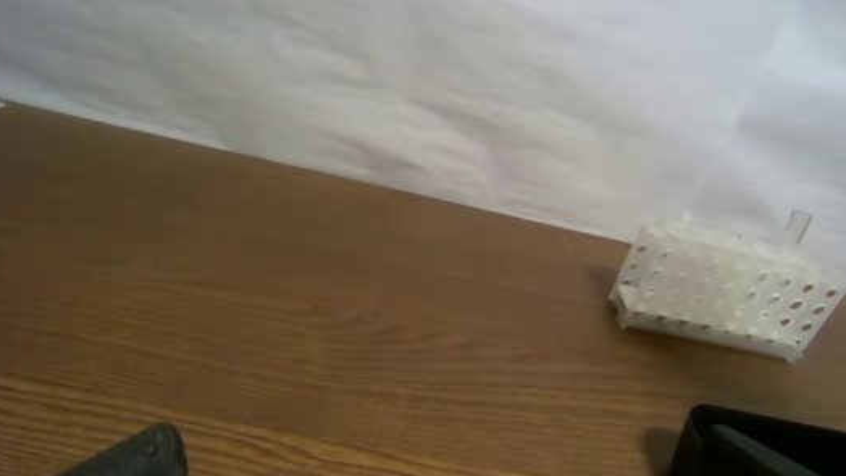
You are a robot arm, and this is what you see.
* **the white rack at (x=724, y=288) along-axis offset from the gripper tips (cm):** 35.2
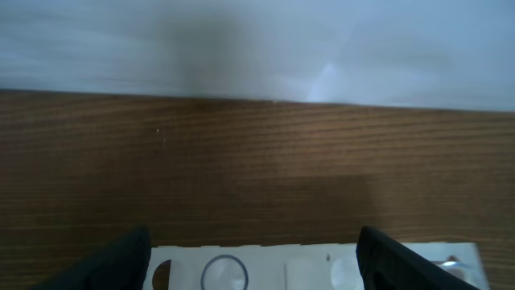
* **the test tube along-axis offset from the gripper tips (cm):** 6.5
